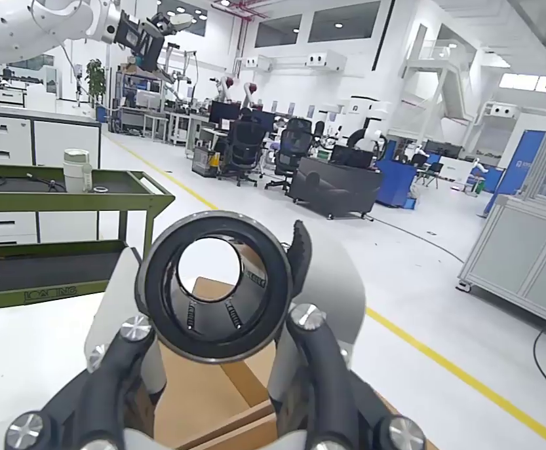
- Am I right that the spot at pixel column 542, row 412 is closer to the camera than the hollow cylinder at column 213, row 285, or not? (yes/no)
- no
